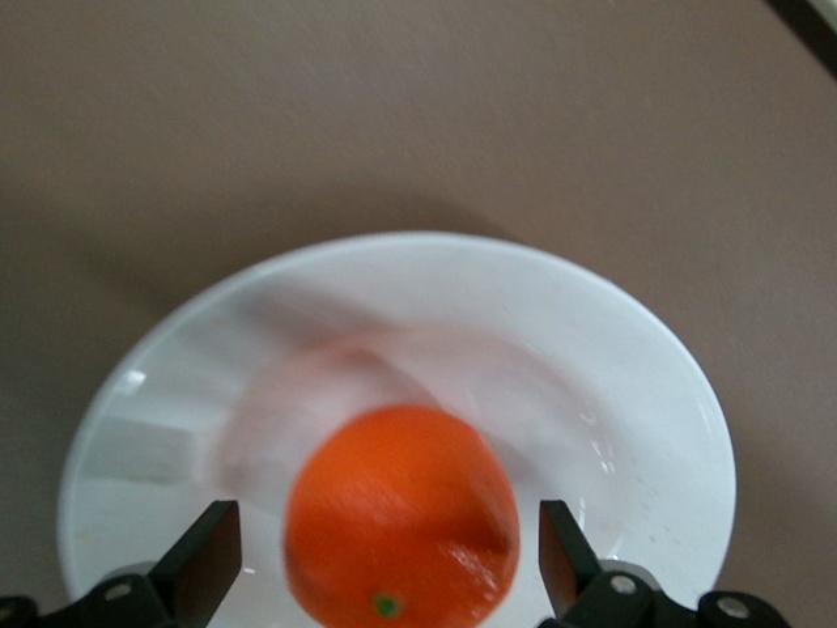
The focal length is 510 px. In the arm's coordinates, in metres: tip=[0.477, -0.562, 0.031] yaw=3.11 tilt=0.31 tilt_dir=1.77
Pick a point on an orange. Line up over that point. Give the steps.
Orange: at (399, 517)
Where the gripper would land: (390, 511)
Error right in the image ≈ 0.003 m
Error up in the image ≈ 0.015 m
Image right, in the arm's axes = (cos(yaw), sin(yaw)) = (cos(3.11), sin(3.11)) = (-1.000, 0.032)
Image up, in the arm's axes = (-sin(yaw), cos(yaw)) = (-0.032, -1.000)
Move = error right × image right + error up × image up = 0.003 × (-1.000, 0.032) + 0.015 × (-0.032, -1.000) = (-0.003, -0.015) m
New position = tip + move = (0.477, -0.562) + (-0.003, -0.015) = (0.474, -0.577) m
Distance to move = √((-0.003)² + (-0.015)²) = 0.015 m
Lined up before the move (within 0.02 m)? 0.015 < 0.02, so yes
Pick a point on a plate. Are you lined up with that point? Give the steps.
Plate: at (525, 326)
Where the gripper would land: (390, 511)
Error right in the image ≈ 0.044 m
Error up in the image ≈ 0.056 m
Image right, in the arm's axes = (cos(yaw), sin(yaw)) = (cos(3.11), sin(3.11)) = (-1.000, 0.032)
Image up, in the arm's axes = (-sin(yaw), cos(yaw)) = (-0.032, -1.000)
Move = error right × image right + error up × image up = 0.044 × (-1.000, 0.032) + 0.056 × (-0.032, -1.000) = (-0.046, -0.055) m
New position = tip + move = (0.477, -0.562) + (-0.046, -0.055) = (0.431, -0.617) m
Distance to move = √((-0.046)² + (-0.055)²) = 0.072 m
Lined up (within 0.02 m)? 0.072 ≥ 0.02, so no
